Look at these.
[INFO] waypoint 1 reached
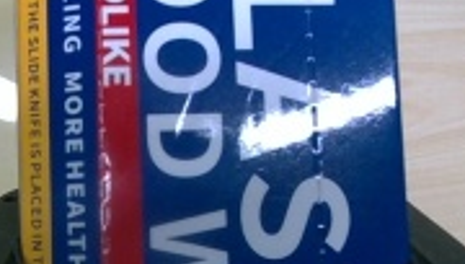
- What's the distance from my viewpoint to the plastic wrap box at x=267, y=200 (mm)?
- Somewhere near 82 millimeters.
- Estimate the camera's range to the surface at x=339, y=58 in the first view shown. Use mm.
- It's about 88 millimeters away.
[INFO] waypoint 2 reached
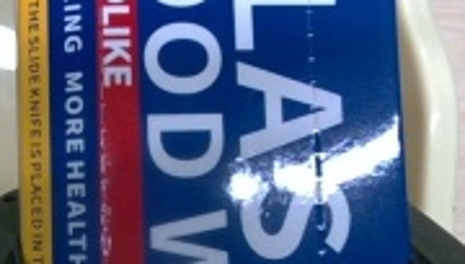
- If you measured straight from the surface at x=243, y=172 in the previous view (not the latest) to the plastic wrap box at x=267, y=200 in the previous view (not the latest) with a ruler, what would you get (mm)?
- It comes to 5 millimeters.
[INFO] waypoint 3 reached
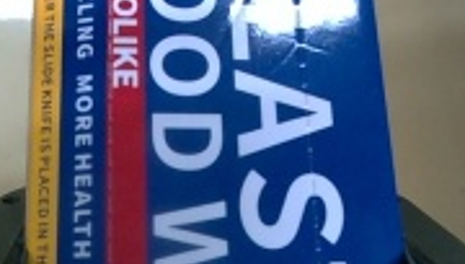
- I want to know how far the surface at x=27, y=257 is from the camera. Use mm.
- Looks like 75 millimeters.
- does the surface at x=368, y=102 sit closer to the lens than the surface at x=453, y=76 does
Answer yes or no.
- Yes
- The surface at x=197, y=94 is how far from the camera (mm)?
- That's 86 millimeters.
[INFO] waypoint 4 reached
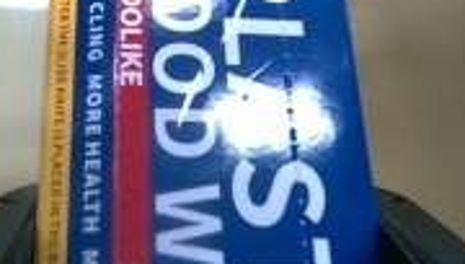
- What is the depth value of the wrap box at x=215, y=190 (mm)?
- The wrap box at x=215, y=190 sits about 85 millimeters away.
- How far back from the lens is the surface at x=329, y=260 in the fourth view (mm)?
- It's about 85 millimeters away.
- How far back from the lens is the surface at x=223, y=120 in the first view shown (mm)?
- 83 millimeters.
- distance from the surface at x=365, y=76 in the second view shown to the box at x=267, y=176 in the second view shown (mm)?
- The distance is about 21 millimeters.
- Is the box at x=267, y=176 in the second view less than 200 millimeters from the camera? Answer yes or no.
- Yes
